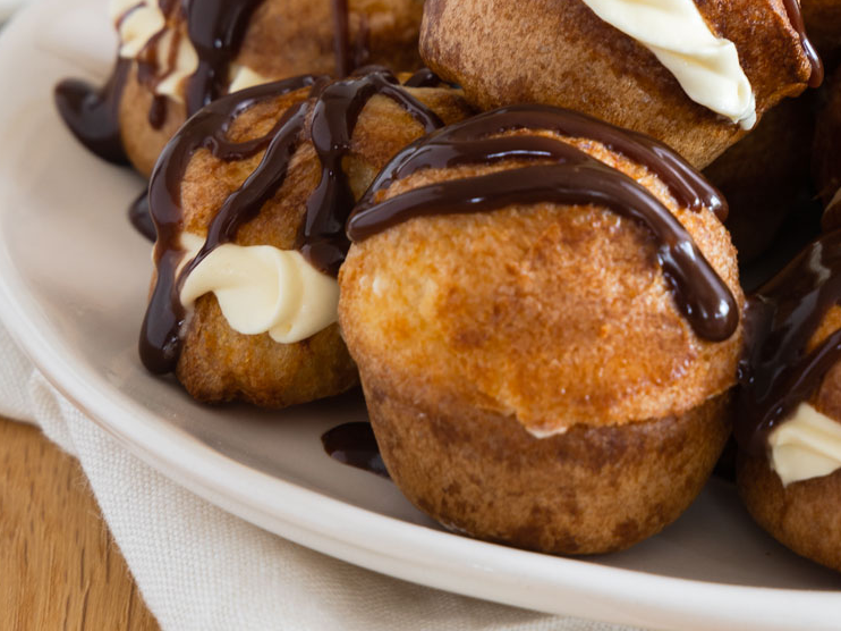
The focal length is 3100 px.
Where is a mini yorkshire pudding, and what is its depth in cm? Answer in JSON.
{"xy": [544, 328], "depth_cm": 37.7}
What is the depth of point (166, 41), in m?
0.46
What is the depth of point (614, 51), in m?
0.40
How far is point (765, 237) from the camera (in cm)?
45.9
